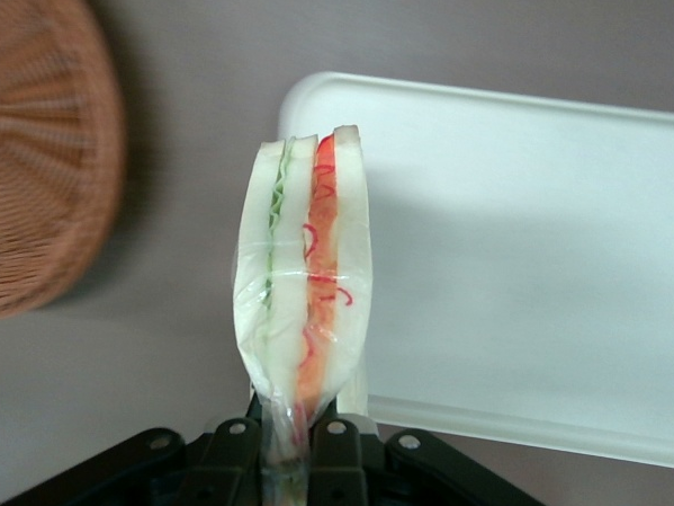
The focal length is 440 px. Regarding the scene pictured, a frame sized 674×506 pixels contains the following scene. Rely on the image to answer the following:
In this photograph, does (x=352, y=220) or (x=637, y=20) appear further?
(x=637, y=20)

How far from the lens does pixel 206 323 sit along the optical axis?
362 millimetres

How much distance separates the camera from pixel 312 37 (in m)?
0.293

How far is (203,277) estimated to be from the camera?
1.148ft

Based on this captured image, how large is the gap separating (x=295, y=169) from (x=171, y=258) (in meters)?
0.216

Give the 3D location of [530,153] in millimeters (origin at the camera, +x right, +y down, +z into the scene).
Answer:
(134, -69, 303)

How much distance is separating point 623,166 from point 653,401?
19.4cm

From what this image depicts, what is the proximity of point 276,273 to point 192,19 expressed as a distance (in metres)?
0.239

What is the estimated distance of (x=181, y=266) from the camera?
1.142 feet

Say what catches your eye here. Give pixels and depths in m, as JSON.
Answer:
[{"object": "tray", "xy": [532, 260], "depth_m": 0.324}]

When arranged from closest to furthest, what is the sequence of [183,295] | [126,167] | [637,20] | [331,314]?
[331,314], [637,20], [126,167], [183,295]

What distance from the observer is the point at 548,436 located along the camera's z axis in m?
0.367

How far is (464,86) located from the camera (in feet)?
0.964

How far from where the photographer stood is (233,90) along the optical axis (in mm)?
306

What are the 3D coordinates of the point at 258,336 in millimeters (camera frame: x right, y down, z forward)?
(-24, 25, 131)

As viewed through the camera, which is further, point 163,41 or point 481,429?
point 481,429

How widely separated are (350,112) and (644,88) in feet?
0.631

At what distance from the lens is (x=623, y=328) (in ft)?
1.095
